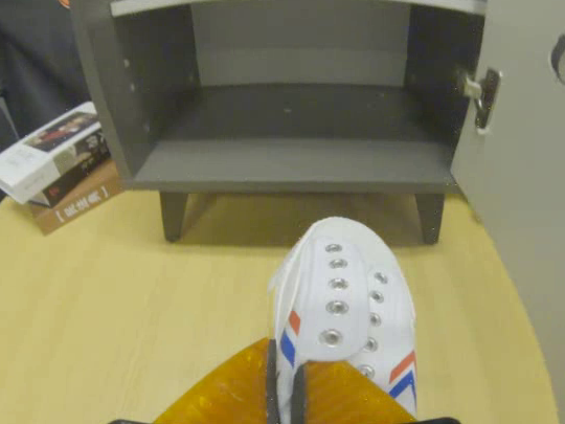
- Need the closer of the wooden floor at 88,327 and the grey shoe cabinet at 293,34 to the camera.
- The wooden floor
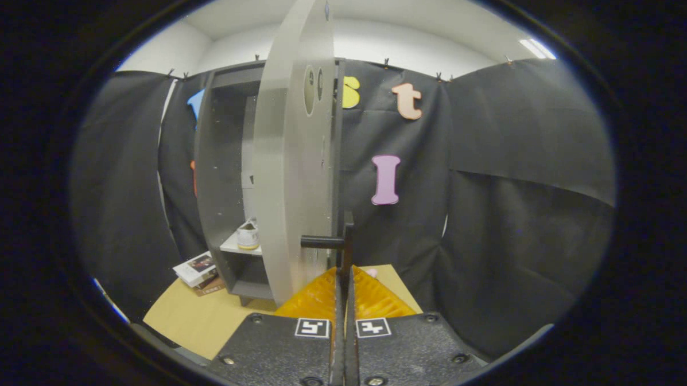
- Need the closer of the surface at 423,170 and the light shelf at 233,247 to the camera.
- The light shelf at 233,247
